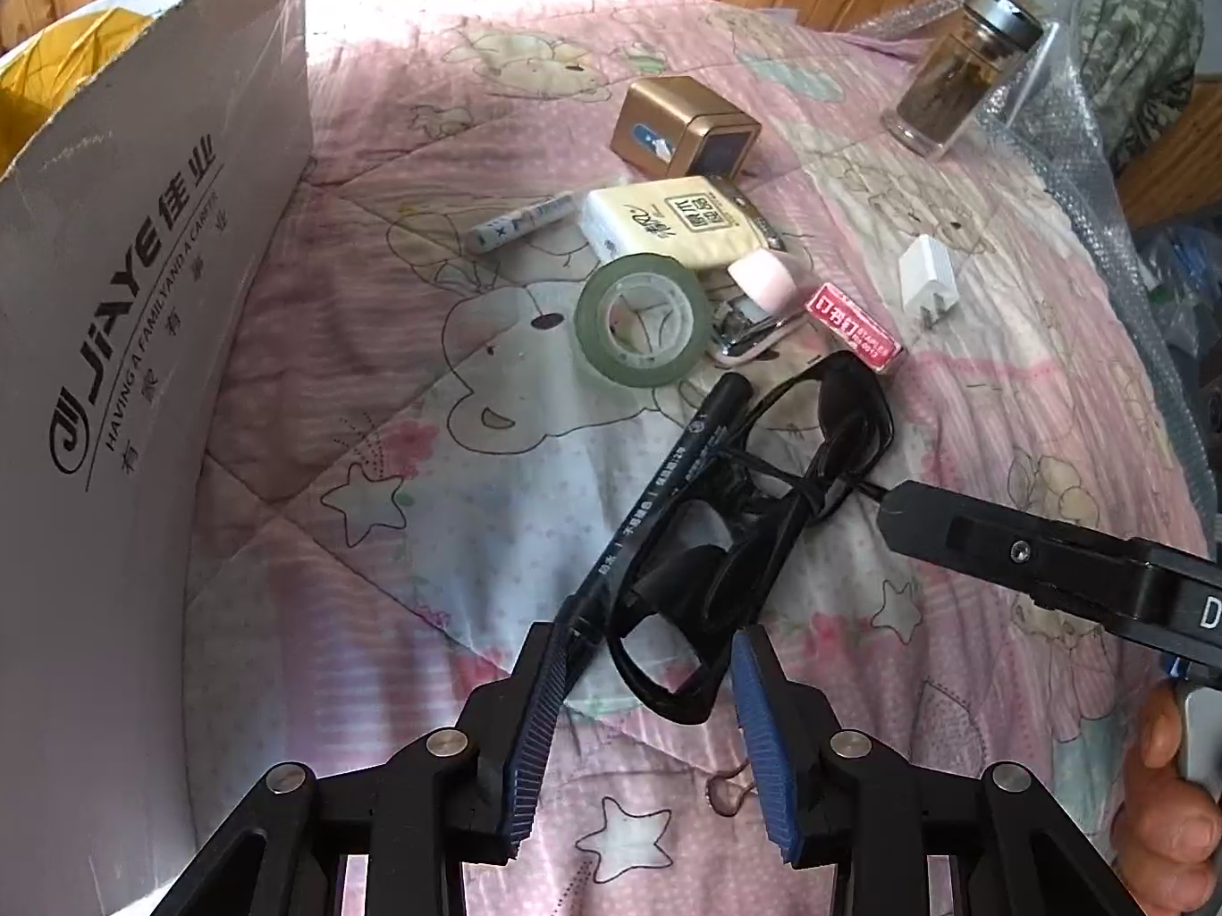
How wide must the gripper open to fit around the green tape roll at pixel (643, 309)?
Roughly 4.8 cm.
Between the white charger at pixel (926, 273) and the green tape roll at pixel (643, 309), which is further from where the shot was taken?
The white charger is further.
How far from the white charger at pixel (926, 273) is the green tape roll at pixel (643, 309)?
Best guess: 16.5 cm.
